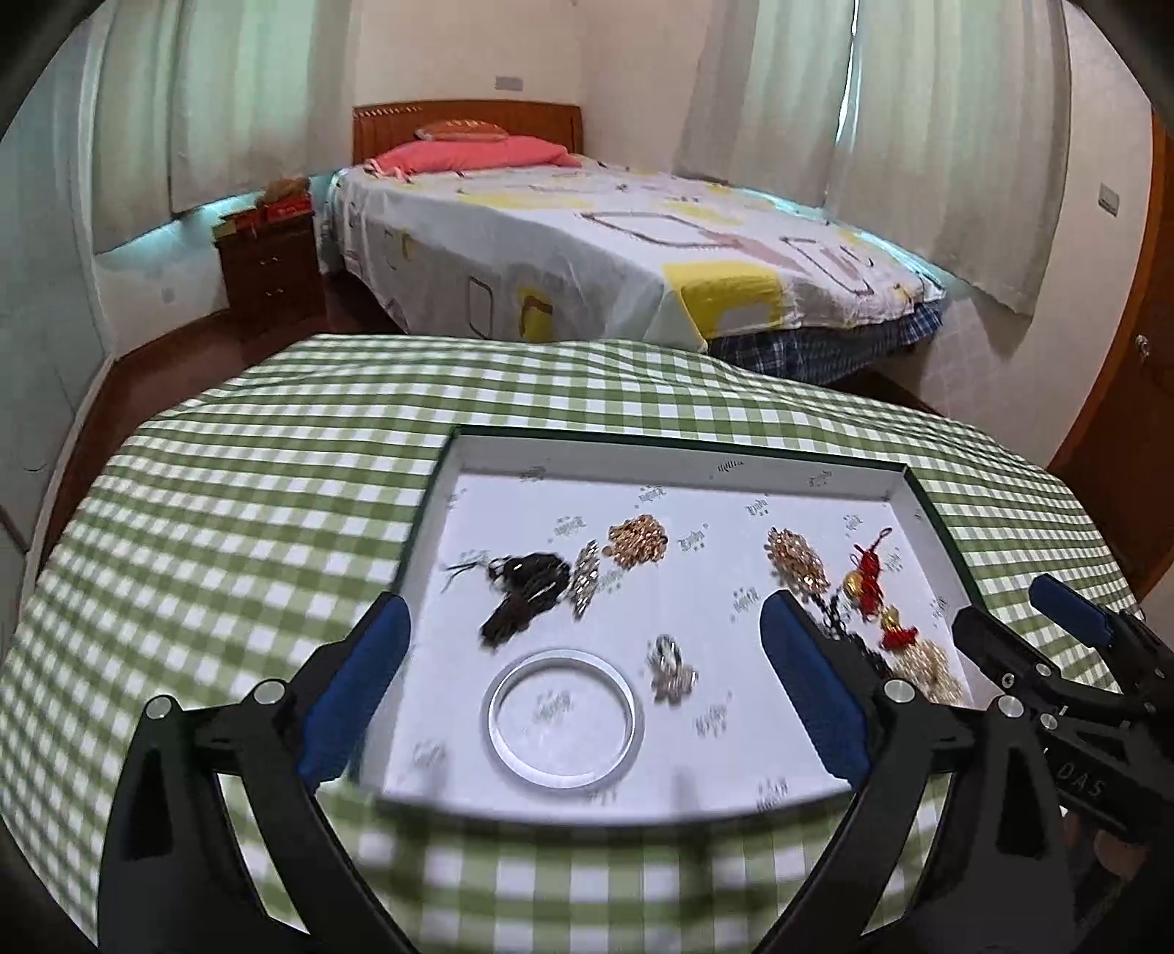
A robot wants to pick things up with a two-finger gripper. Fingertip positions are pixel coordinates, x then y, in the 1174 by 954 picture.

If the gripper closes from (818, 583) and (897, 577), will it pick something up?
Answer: Yes

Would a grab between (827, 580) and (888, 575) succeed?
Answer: Yes

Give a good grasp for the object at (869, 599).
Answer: [[815, 580], [900, 580]]

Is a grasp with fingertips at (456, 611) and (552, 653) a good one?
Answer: No

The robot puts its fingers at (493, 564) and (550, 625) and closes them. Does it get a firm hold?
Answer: Yes

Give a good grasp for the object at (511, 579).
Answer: [[489, 563], [554, 626]]

